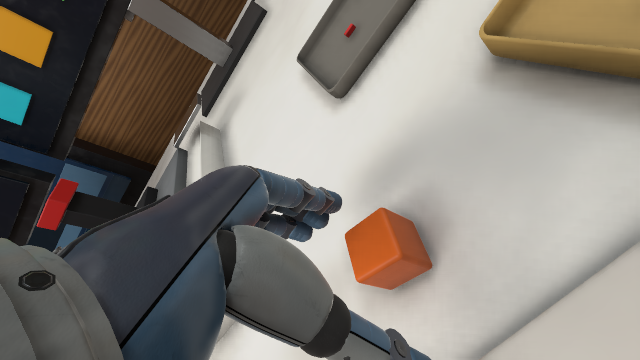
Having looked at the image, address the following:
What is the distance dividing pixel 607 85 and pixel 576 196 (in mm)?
56

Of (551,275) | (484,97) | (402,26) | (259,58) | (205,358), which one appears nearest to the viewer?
(205,358)

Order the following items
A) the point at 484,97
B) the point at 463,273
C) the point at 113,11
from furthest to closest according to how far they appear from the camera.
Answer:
the point at 113,11
the point at 484,97
the point at 463,273

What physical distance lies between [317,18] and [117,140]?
5.063ft

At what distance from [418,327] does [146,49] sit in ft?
5.356

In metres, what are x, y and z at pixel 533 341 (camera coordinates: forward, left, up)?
(0.111, -0.080, -0.061)

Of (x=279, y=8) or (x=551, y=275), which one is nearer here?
(x=551, y=275)

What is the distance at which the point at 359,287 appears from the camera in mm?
206

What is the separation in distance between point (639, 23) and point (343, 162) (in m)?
0.192

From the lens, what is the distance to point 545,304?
127 mm

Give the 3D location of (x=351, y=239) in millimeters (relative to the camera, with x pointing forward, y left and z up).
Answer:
(180, -19, -36)

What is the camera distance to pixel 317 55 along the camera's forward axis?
15.21 inches

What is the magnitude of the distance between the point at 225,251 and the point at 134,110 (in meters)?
1.735

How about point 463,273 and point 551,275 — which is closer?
point 551,275

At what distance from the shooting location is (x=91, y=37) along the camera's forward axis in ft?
2.114

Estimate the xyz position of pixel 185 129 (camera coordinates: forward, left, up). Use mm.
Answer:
(549, 251, 94)

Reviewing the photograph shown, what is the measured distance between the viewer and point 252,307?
0.249ft

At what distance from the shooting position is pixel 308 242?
0.874 ft

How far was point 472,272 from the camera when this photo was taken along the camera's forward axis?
15.4 cm

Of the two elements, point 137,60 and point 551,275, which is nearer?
point 551,275

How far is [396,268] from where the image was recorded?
6.30 inches

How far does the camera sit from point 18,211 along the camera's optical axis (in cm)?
72.8

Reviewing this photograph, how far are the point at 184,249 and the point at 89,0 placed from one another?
0.803 m
